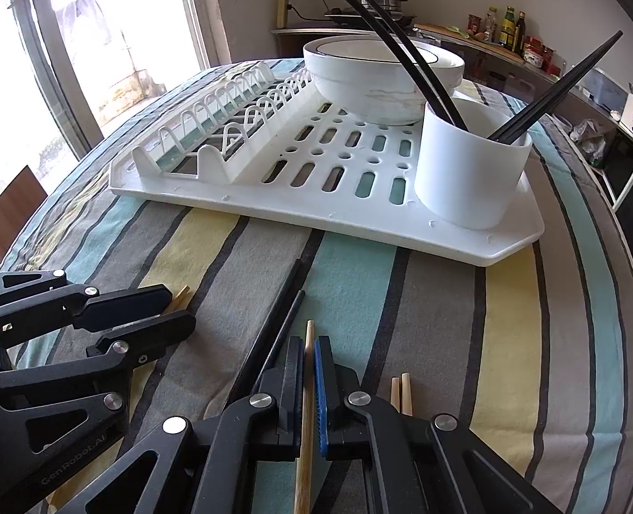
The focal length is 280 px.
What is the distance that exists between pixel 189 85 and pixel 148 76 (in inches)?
127.59

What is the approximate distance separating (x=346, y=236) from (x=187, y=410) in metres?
0.131

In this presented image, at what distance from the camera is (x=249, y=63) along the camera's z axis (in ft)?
1.480

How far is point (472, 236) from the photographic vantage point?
0.145 metres

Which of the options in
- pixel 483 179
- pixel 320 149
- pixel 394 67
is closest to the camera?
pixel 483 179

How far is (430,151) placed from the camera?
14.0 centimetres

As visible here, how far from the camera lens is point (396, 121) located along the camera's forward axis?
0.225 meters

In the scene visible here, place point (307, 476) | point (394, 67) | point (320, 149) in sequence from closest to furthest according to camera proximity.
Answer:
point (307, 476) → point (394, 67) → point (320, 149)

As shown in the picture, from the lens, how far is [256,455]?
0.062 m

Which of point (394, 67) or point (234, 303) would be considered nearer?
point (234, 303)

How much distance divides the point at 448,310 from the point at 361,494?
0.102 m

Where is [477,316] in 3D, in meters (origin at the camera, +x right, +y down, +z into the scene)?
(0.088, 0.031, 0.131)

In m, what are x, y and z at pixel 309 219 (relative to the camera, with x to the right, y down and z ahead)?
(-0.004, -0.021, 0.157)

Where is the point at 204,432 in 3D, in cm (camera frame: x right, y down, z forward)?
(-3.3, 5.1, 6.4)

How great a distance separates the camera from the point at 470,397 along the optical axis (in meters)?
0.106

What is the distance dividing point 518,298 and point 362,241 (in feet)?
0.345

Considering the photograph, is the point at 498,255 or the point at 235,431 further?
the point at 498,255

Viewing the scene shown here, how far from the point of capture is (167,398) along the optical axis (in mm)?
112

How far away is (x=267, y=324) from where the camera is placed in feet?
0.438

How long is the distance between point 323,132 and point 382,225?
0.422 ft

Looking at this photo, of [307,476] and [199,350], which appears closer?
[307,476]

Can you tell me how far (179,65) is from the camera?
0.986 metres

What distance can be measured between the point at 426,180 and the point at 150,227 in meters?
0.197
